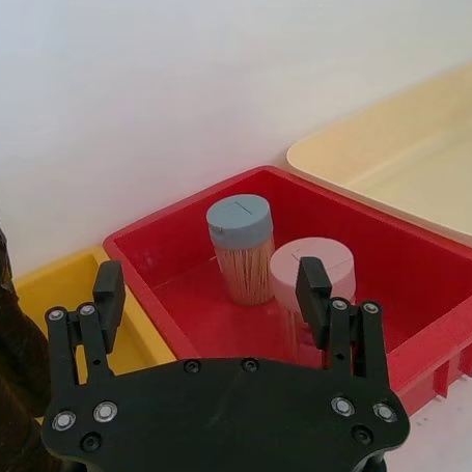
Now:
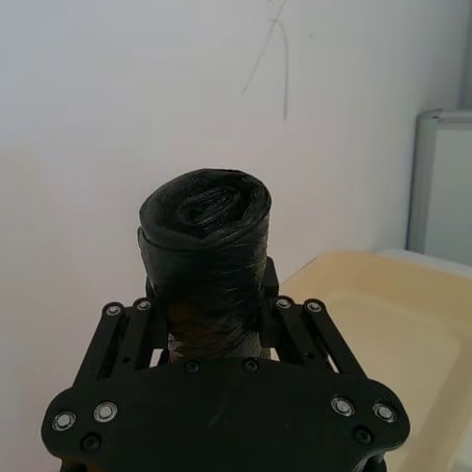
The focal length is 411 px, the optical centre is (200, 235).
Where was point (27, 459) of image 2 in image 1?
[106, 195]
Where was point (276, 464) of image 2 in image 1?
on the gripper
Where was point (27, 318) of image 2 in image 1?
[103, 32]
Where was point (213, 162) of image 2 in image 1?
out of view
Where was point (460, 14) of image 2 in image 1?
out of view
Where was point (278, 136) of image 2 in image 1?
out of view
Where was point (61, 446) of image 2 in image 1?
on the gripper
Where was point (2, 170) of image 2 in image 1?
out of view
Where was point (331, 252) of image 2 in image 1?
out of view
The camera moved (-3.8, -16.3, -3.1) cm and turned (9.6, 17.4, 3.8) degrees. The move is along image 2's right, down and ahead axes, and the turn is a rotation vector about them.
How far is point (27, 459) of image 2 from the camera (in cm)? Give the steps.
Same point in image 1: (106, 195)
Lens distortion: small
With the camera's turn undone = (106, 195) rotated by (-9.6, -17.4, -3.8) degrees = (-40, 276)
Parallax in y = 276 - 459 = -183 px
Pixels from centre = 276 - 235 = 41 px
Depth = (focal length · move down - pixels from centre · move ahead) / parallax = (411 · (-16.3) - 41 · (-3.1)) / (-183) = (-6699.3 - (-127.1)) / (-183) = -6572.2 / (-183) = 35.9 cm
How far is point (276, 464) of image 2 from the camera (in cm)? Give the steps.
Same point in image 1: it moves with the camera, so can't triangulate
Depth ≈ 8.7 cm
